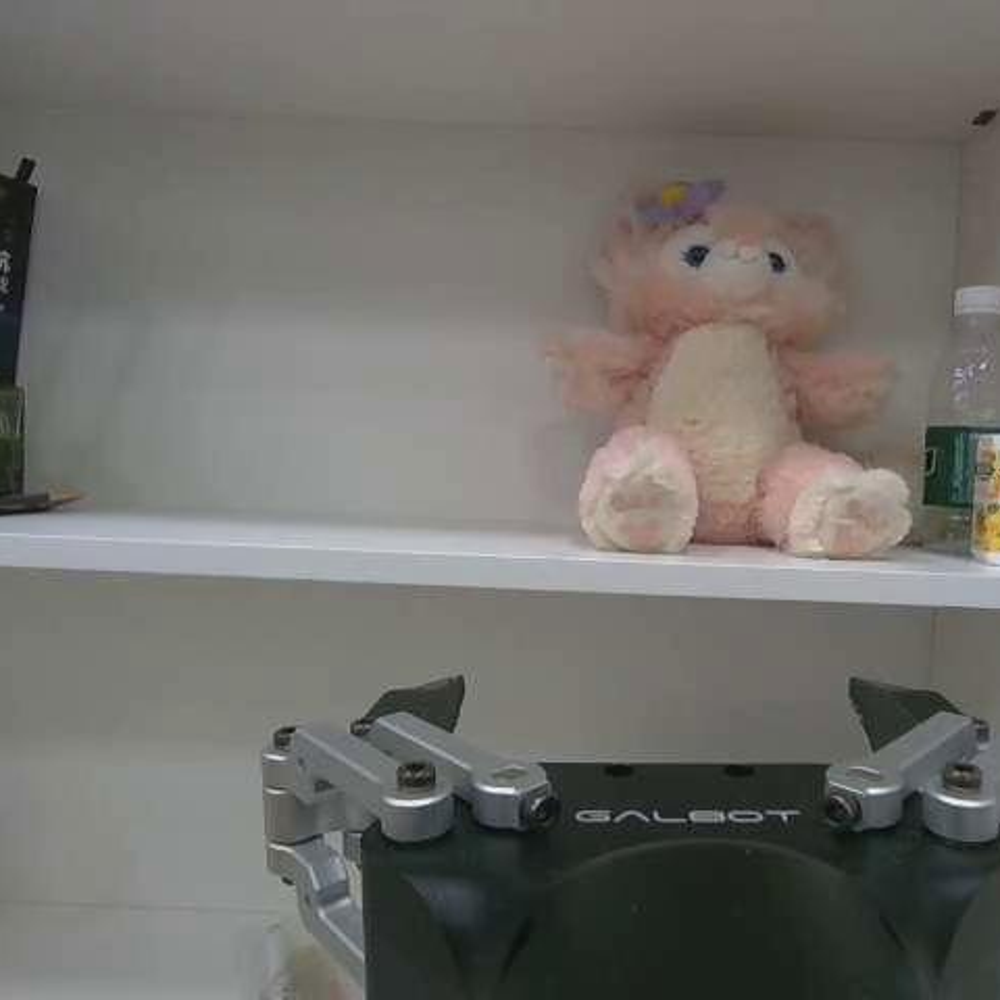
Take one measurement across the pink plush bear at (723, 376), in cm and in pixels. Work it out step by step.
Real size ~ 21.2 cm
Opposite edges: (566, 400), (862, 356)
Size in pixels = sqrt((862 - 566)**2 + (400 - 356)**2) = 299 px
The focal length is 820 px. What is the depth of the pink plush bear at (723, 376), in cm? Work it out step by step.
Depth = focal length * real size / size in pixels = 820 * 21.2 / 299 = 58.1 cm
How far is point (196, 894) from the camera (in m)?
0.69
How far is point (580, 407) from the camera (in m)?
0.58
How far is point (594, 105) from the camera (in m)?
0.61
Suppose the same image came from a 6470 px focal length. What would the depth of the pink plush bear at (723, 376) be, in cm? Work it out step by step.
Depth = focal length * real size / size in pixels = 6470 * 21.2 / 299 = 458.7 cm
